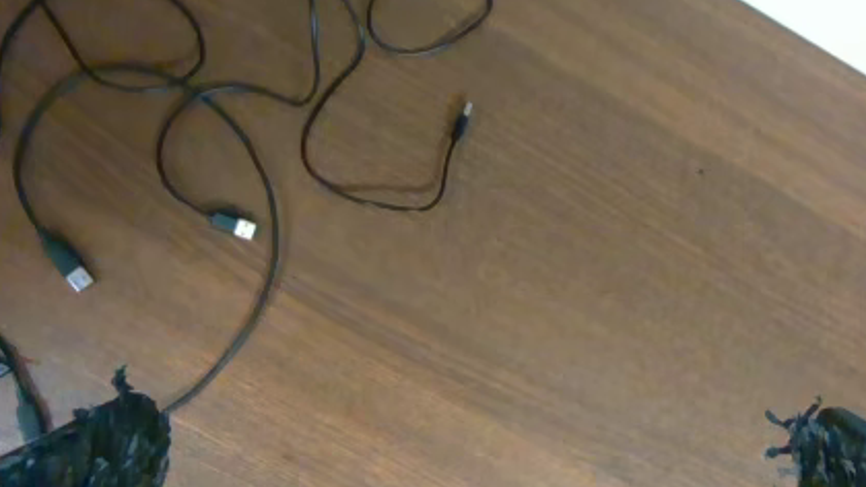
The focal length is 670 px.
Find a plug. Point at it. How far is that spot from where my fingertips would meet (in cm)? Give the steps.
Where the fingertips would meet: pixel (491, 438), depth ≈ 9.5 cm
Plug: pixel (58, 250), depth ≈ 45.1 cm
Forward = object depth - fingertip depth = 45.1 - 9.5 = 35.6 cm
Right of the fingertips ≈ -29.8 cm
Down from the fingertips ≈ 0.0 cm
Total distance = √(forward² + right² + down²) = √(35.6² + (-29.8)² + 0.0²) = 46.4 cm
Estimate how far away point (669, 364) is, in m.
0.530
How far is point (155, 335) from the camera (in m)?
0.458
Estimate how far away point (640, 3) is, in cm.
59.1
